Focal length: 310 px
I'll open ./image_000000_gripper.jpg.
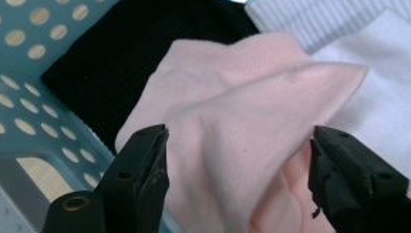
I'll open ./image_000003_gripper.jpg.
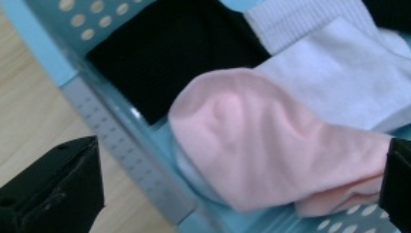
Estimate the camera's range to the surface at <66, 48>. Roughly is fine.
Around 17 cm.
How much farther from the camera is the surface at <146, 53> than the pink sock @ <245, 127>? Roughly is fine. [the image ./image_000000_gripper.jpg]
Around 6 cm.
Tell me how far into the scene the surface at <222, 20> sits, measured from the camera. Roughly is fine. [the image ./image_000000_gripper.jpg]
Around 16 cm.
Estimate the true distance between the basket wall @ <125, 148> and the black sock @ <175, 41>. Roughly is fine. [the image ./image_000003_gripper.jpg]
Around 12 cm.
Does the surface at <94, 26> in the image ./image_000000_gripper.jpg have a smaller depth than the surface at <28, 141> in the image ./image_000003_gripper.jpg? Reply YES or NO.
YES.
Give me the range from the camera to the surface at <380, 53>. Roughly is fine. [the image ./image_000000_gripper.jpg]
Around 13 cm.
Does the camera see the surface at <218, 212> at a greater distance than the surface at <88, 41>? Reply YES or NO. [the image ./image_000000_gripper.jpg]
NO.
